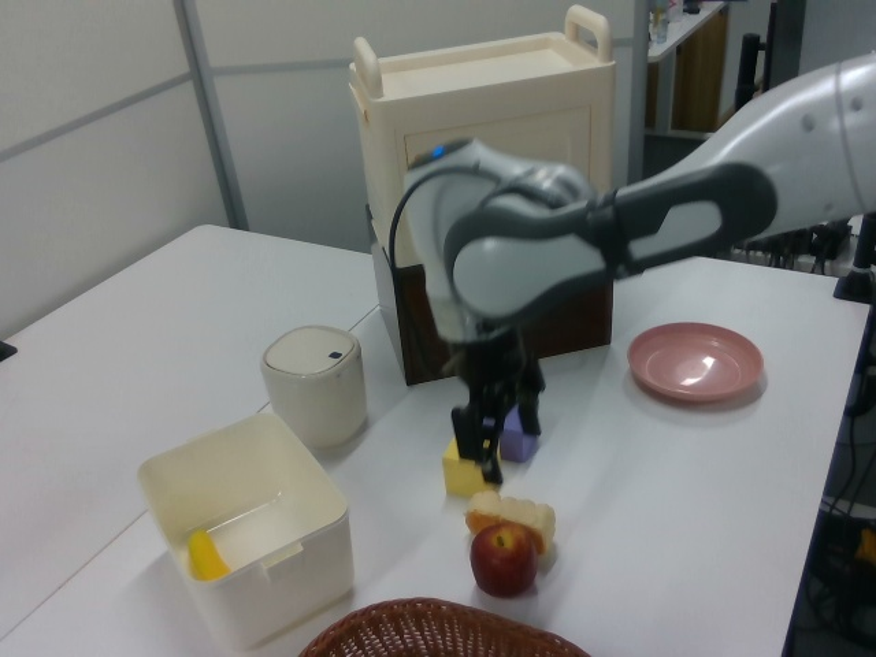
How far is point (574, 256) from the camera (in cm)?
63.4
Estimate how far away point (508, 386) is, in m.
0.88
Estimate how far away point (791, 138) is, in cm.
57.9
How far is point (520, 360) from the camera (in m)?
0.84
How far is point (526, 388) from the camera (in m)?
0.90
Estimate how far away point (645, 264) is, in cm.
62.3
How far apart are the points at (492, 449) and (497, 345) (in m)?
0.11
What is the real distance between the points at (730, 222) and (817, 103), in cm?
9.9
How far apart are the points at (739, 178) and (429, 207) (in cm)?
28.0
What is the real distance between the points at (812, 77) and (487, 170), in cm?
27.0
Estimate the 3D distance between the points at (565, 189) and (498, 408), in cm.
24.7
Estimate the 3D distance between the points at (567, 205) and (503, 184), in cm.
6.6
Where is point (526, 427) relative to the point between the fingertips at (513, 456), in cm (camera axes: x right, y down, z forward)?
1.7, -2.8, 2.9
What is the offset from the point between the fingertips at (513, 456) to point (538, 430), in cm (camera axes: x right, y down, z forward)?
3.0, -2.6, 2.1
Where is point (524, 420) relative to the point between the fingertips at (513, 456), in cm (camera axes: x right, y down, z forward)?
1.5, -3.6, 2.5
